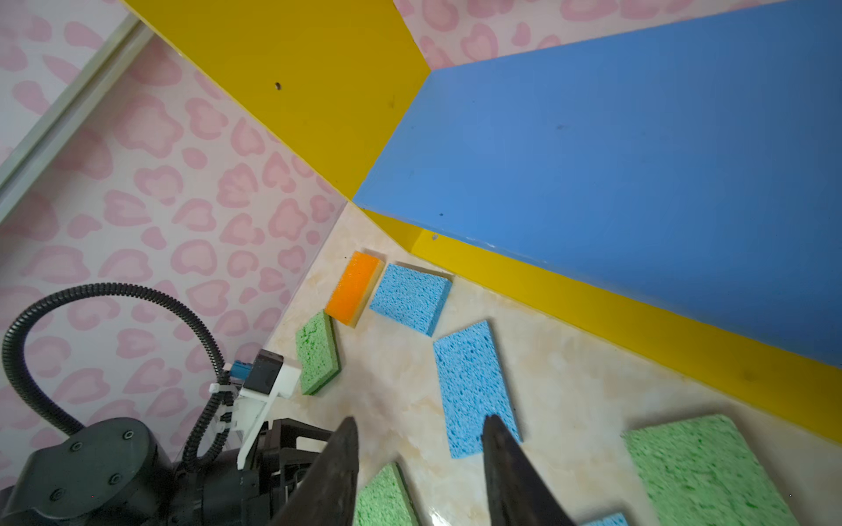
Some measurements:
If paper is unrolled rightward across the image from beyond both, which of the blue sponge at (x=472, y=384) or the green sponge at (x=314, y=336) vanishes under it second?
the blue sponge
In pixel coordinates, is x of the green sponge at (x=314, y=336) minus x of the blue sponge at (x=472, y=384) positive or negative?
negative
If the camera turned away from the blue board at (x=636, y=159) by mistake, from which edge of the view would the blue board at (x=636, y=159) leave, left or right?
right
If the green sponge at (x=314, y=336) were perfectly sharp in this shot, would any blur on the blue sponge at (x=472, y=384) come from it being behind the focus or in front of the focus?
in front of the focus
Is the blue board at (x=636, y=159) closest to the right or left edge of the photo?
right
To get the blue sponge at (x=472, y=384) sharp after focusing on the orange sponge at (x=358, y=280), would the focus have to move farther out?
no
